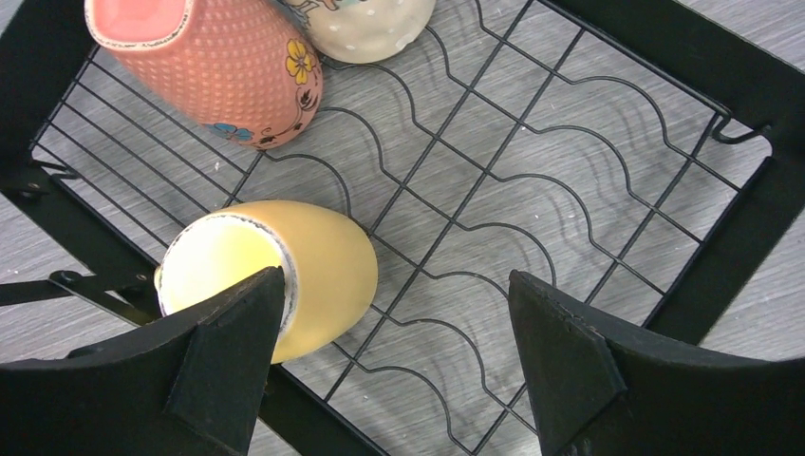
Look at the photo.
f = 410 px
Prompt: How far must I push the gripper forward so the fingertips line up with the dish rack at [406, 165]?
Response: 125mm

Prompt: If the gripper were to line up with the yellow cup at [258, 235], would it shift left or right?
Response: left

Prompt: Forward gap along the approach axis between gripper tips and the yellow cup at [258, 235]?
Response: 13mm

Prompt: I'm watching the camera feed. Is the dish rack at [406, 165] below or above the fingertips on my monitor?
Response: above

